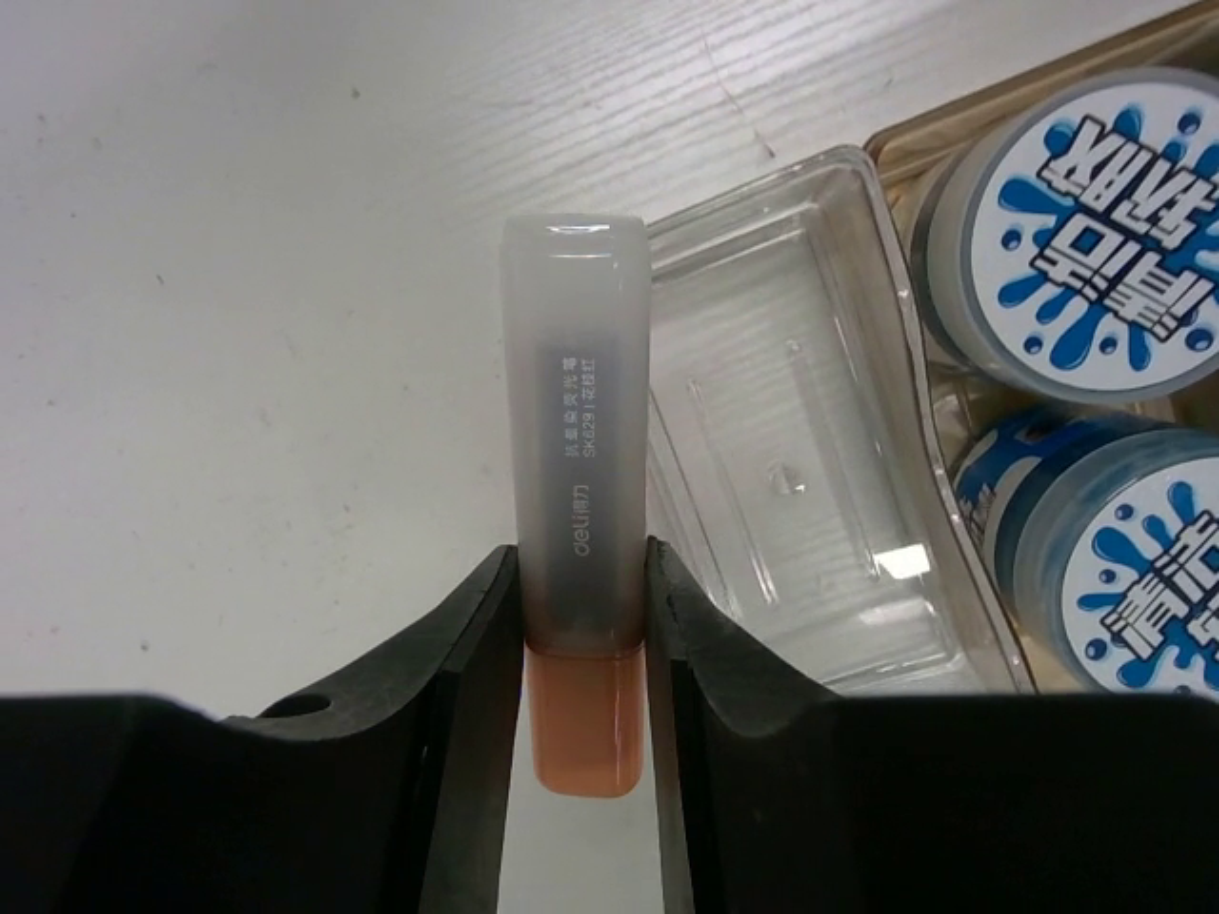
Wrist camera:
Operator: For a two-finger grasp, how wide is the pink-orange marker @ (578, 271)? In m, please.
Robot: Close to 0.022m.
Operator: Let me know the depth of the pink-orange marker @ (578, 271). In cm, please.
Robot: About 11.7cm.
